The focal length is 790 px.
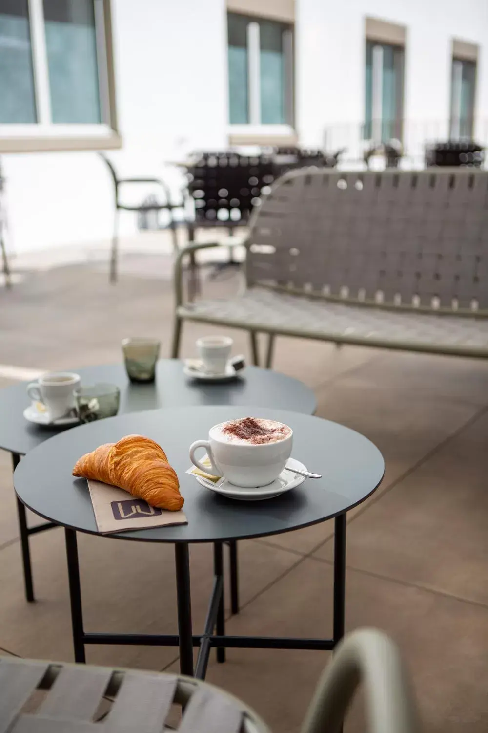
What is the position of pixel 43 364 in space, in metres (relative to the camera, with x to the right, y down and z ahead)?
(-0.84, -0.01, 3.31)

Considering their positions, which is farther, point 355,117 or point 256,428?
point 355,117

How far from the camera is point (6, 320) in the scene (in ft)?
13.7

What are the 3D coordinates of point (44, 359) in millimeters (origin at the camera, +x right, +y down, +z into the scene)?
(-859, -28, 3393)

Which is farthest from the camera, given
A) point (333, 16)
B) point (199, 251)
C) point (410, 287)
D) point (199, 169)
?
point (333, 16)

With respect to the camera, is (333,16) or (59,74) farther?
(333,16)

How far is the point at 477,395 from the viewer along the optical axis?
282 centimetres

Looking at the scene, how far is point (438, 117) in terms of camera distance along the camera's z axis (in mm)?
12945

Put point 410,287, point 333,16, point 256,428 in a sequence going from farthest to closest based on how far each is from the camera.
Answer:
point 333,16 > point 410,287 > point 256,428

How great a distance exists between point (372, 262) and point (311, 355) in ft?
2.88

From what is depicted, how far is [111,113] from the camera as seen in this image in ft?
24.1

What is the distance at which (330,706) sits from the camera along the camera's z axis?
57 cm

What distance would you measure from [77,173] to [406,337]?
566cm

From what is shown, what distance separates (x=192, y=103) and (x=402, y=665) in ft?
26.5

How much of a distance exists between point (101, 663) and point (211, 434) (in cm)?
58

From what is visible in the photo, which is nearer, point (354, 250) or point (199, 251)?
point (354, 250)

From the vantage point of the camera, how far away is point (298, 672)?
1340 millimetres

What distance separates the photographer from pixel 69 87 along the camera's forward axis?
23.5ft

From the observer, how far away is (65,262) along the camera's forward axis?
6.16 meters

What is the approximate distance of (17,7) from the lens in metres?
6.59

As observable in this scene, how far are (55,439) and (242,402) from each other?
42cm

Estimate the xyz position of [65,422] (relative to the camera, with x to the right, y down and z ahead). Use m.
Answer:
(-0.32, 0.10, 1.41)

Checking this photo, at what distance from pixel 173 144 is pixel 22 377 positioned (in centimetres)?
530
